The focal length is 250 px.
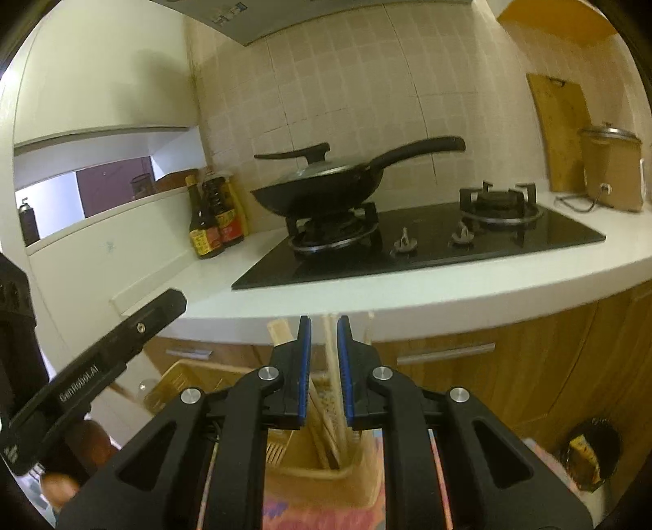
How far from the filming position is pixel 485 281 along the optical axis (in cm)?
27.0

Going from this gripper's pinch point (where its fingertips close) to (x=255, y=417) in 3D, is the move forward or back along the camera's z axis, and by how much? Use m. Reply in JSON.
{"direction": "back", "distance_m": 0.070}

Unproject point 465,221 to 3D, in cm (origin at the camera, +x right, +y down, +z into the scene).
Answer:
(30.3, -9.3, 47.0)

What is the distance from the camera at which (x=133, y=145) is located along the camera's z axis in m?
0.658

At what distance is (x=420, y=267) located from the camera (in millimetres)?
347

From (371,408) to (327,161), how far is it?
0.521 m

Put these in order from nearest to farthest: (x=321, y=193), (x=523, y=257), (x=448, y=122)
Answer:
(x=523, y=257) → (x=321, y=193) → (x=448, y=122)

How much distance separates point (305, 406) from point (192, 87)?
3.829 ft

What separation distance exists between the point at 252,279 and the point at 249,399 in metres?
0.400

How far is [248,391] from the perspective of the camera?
0.225ft

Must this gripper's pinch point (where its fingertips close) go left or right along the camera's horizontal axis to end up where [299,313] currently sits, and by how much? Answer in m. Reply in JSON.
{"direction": "left", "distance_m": 0.033}

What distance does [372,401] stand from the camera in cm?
7.0

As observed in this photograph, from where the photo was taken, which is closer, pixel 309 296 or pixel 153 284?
pixel 309 296

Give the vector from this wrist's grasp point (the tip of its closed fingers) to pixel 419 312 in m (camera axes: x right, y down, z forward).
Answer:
(0.109, 0.019, 0.145)

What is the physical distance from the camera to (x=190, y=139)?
2.709 feet

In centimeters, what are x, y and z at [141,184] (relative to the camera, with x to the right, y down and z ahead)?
(-64.4, -28.3, 67.6)

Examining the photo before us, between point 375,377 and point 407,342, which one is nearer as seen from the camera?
point 375,377

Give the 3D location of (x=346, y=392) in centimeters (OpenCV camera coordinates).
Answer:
(0.7, 4.1, 7.4)

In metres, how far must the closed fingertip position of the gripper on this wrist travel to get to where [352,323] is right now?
0.174

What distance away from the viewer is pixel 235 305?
15.01 inches

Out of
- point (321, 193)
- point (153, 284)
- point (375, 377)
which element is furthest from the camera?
point (153, 284)

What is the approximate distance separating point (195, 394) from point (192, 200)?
788 millimetres

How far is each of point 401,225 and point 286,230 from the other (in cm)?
41.7

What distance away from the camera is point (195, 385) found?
204 mm

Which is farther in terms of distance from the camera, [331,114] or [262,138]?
[262,138]

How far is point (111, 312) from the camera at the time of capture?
0.446m

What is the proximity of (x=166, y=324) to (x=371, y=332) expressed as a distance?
0.234 meters
